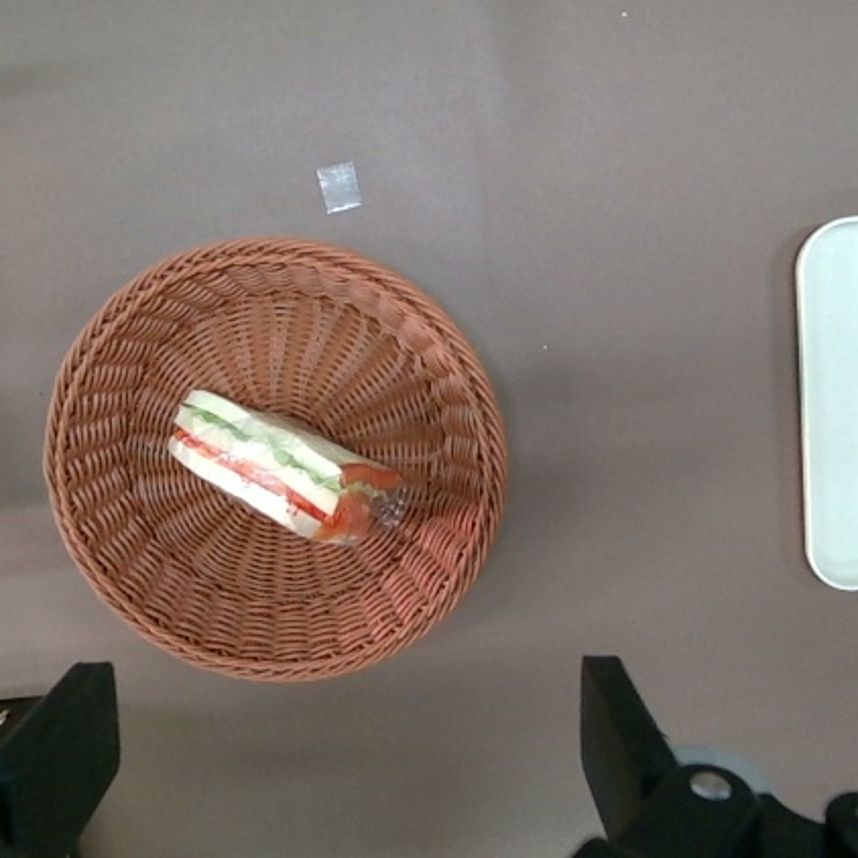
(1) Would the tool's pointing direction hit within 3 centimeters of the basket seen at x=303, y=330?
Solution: no
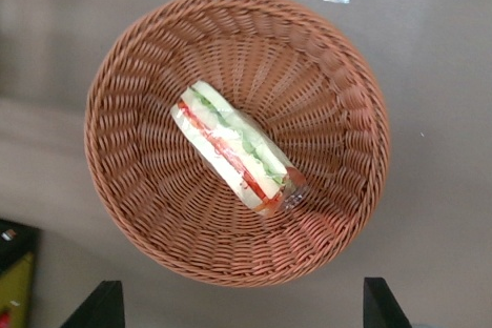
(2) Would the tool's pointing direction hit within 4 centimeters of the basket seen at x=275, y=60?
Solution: no
